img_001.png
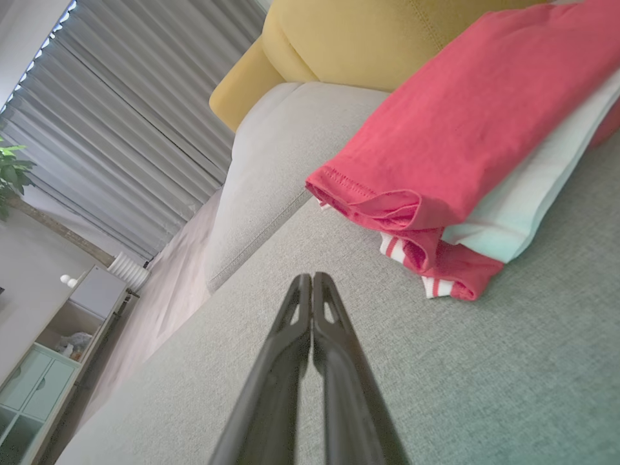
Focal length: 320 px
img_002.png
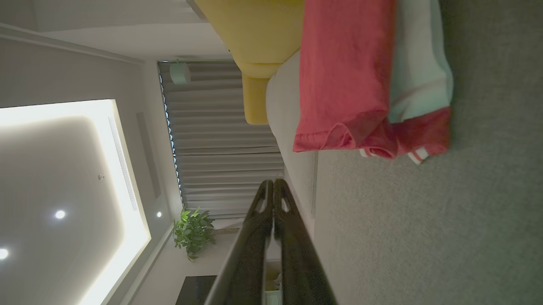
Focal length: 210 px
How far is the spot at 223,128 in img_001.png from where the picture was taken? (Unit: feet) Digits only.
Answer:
11.6
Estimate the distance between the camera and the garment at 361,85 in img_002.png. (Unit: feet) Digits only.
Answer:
0.4
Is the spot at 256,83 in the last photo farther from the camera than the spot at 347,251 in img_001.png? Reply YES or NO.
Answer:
YES
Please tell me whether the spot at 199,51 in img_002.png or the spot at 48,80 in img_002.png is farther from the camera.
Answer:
spot at 199,51 in img_002.png
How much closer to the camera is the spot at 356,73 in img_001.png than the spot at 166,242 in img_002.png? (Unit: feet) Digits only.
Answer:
9.2
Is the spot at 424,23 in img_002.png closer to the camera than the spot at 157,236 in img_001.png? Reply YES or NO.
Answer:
YES
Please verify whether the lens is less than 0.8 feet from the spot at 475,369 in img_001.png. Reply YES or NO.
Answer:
YES
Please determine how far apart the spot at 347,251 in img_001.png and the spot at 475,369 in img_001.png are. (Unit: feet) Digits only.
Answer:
0.4
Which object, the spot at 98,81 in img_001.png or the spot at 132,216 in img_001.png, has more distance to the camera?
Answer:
spot at 132,216 in img_001.png
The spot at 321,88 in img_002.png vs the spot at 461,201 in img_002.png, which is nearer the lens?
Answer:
spot at 461,201 in img_002.png
